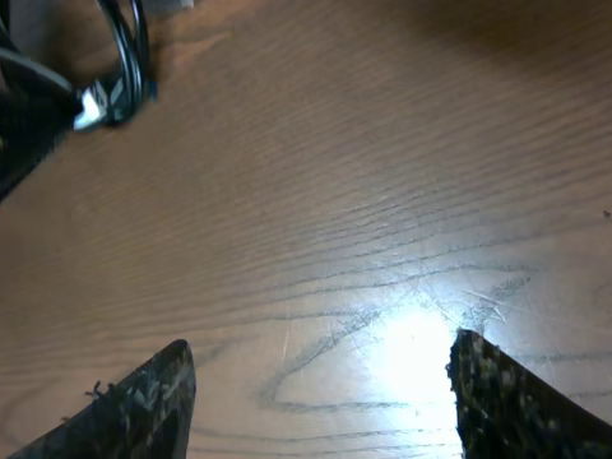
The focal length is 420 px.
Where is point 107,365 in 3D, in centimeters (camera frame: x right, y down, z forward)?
(-15.9, 10.9, 33.3)

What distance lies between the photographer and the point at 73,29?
27.3 centimetres

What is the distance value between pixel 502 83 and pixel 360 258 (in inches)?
4.57

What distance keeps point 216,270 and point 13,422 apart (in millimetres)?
294

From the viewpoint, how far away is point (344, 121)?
0.23 meters

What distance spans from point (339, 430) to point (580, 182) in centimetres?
20.4

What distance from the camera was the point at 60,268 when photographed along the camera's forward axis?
0.33m

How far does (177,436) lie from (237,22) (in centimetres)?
21.8

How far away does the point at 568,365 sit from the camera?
8.42 inches

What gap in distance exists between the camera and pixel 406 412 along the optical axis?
25.2 centimetres

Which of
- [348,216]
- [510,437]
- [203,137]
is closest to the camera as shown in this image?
[510,437]

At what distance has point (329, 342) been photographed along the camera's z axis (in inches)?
10.21

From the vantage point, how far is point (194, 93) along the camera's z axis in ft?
0.83

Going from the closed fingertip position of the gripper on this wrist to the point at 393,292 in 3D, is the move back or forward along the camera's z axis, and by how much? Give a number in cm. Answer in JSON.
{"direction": "forward", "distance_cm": 14.3}

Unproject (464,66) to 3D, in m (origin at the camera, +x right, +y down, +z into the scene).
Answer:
(0.078, -0.079, 0.200)

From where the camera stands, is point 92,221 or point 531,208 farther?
point 92,221

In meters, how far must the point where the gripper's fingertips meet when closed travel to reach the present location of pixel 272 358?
0.19

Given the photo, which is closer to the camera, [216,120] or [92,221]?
[216,120]

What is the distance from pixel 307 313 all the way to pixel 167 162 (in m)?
0.13

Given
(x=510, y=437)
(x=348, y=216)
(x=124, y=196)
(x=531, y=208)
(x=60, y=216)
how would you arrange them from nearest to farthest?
1. (x=510, y=437)
2. (x=531, y=208)
3. (x=348, y=216)
4. (x=124, y=196)
5. (x=60, y=216)

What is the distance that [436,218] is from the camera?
0.22 meters

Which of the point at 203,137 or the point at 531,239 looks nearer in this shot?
the point at 531,239

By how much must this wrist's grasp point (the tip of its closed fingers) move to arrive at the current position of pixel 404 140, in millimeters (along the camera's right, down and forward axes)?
(51, -81, 122)

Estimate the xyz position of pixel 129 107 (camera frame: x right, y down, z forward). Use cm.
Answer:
(-11.3, -7.8, 26.6)

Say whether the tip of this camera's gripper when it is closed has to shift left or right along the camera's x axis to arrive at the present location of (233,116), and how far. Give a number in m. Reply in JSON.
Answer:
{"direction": "left", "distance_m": 0.044}

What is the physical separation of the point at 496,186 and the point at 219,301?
7.29 inches

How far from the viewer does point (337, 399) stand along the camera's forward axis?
26.7cm
